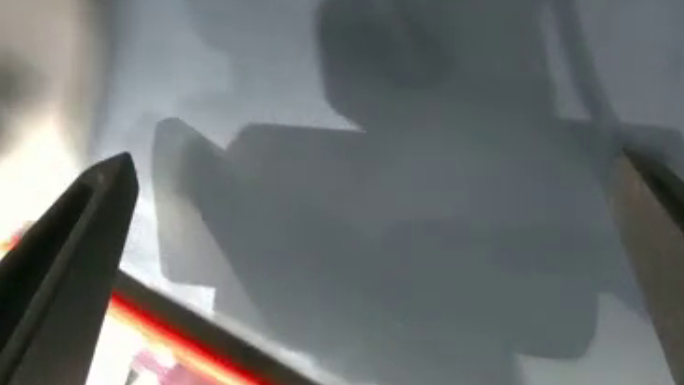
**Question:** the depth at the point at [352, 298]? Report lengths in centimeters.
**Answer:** I'd say 15.8 centimeters.

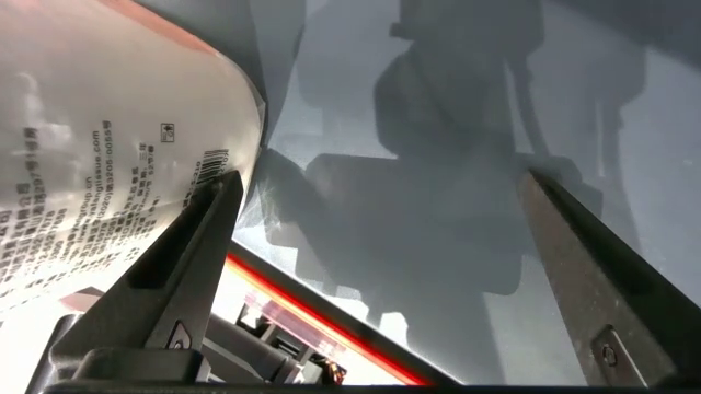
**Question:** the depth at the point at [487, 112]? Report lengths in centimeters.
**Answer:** I'd say 12.3 centimeters.

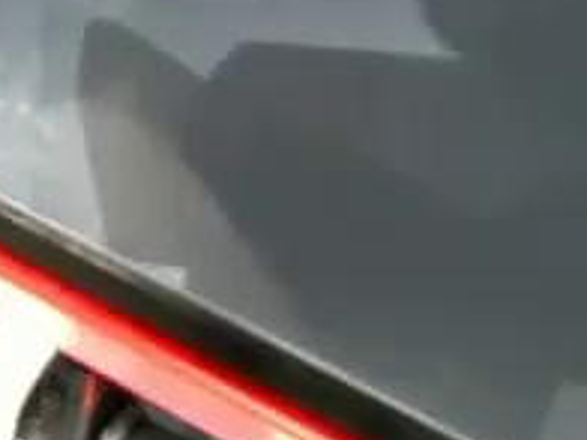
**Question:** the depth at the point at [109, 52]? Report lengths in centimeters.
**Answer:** I'd say 17.3 centimeters.

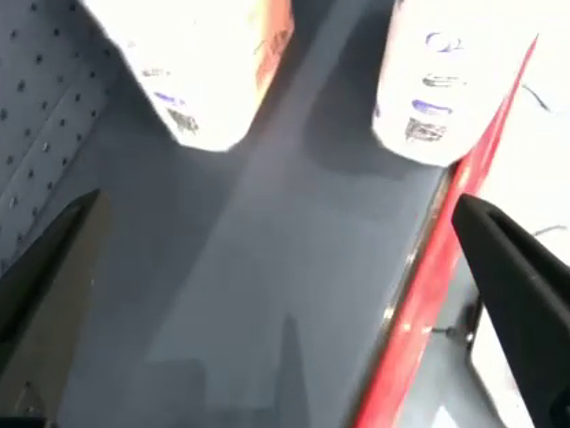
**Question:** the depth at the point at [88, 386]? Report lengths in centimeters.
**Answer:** I'd say 31.7 centimeters.

